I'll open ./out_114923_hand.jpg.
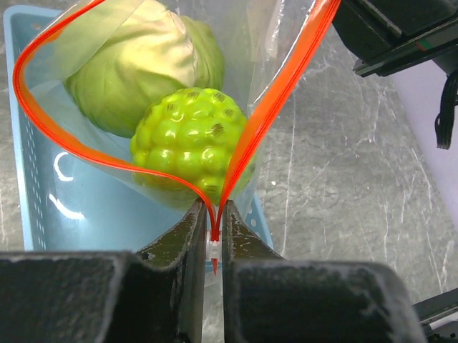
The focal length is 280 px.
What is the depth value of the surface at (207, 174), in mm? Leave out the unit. 151
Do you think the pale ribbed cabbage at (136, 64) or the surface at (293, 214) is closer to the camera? pale ribbed cabbage at (136, 64)
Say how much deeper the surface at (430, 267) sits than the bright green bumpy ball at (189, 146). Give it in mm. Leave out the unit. 377
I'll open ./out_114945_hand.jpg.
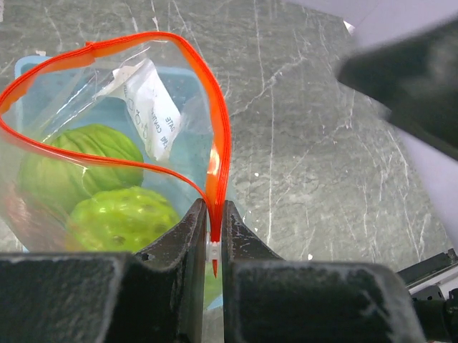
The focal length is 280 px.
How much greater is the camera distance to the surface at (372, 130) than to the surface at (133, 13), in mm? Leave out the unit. 187
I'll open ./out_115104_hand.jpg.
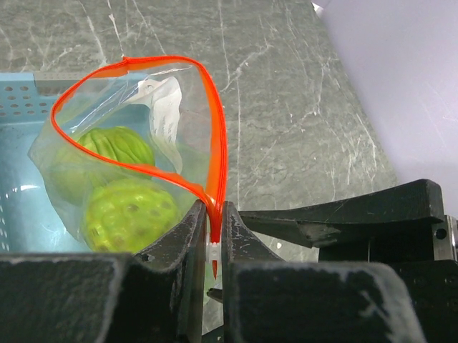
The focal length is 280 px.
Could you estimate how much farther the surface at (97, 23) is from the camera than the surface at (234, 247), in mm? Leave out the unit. 389
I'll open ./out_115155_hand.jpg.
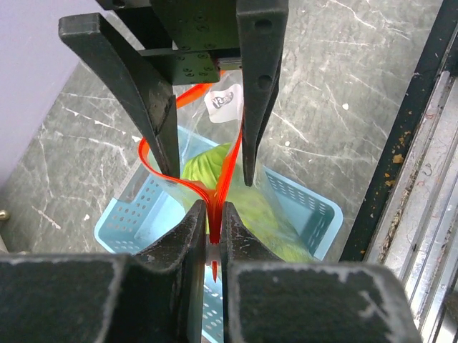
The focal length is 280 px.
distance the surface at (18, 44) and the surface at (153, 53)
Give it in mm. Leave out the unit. 586
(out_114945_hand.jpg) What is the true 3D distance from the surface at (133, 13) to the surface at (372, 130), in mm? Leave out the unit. 579
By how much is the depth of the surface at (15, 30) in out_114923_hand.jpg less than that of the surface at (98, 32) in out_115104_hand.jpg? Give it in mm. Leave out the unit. 204
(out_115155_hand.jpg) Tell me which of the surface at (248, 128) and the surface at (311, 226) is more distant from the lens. surface at (311, 226)
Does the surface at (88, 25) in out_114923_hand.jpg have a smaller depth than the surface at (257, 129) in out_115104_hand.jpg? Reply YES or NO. YES
